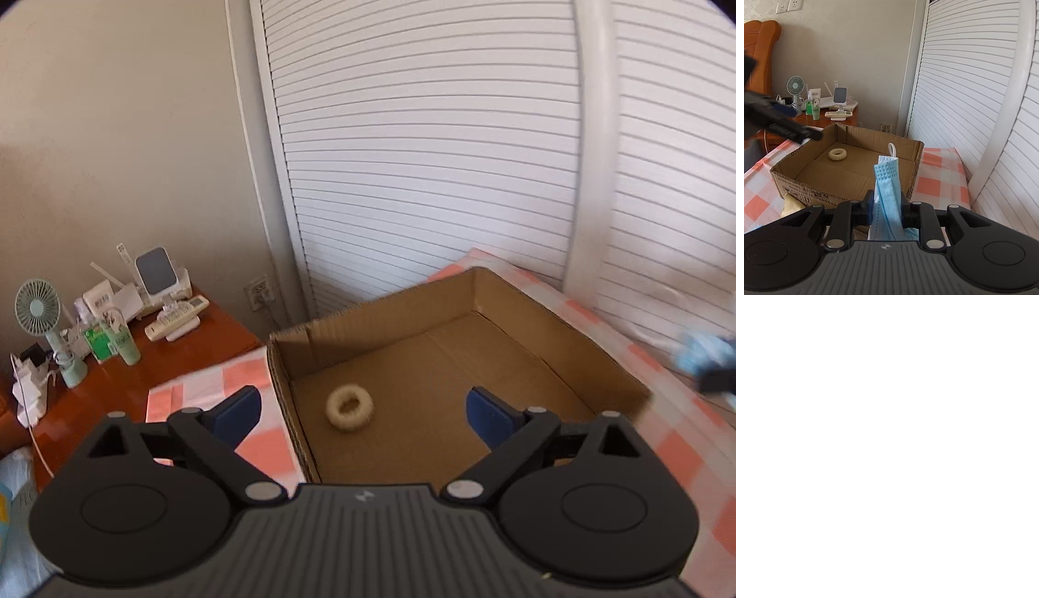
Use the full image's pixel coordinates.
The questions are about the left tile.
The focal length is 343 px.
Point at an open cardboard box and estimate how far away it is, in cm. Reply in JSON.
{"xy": [506, 295], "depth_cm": 34.9}
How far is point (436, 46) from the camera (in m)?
0.41
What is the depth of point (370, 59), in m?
0.50
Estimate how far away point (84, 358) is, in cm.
52.8
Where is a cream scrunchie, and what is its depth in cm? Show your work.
Position in the image: (349, 408)
Edges: (329, 421), (370, 395)
Size in pixels = √((370 − 329)² + (421 − 395)²) = 49 px
Real size ≈ 4.4 cm
Distance from the camera = focal length × real size / size in pixels = 343 × 4.4 / 49 = 30.8 cm
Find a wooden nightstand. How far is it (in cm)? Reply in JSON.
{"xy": [138, 373], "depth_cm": 48.4}
